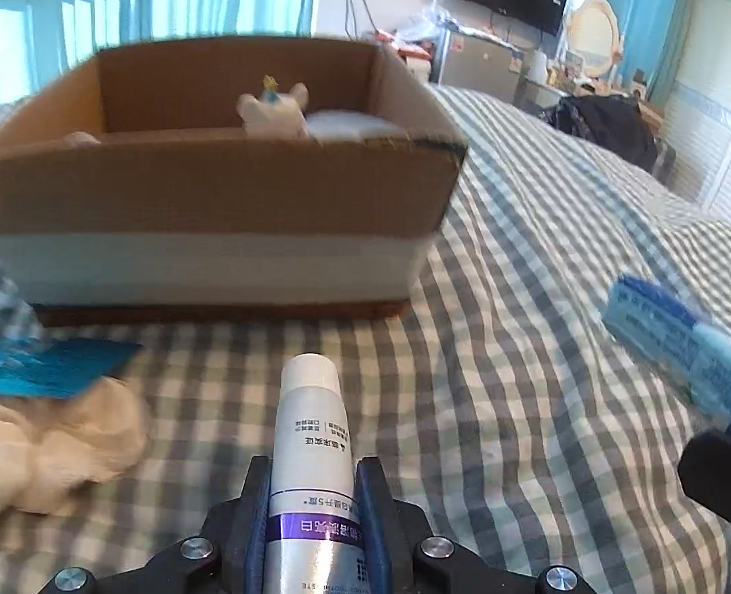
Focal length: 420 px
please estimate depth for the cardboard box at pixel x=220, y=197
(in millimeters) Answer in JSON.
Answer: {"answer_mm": 150}
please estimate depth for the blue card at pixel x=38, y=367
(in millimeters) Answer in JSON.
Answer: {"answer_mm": 134}
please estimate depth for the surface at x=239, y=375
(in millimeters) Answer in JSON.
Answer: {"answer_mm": 181}
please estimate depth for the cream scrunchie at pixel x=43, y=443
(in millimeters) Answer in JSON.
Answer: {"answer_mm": 114}
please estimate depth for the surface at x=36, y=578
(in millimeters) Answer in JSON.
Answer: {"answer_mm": 84}
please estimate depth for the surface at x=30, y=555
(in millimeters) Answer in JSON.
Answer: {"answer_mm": 91}
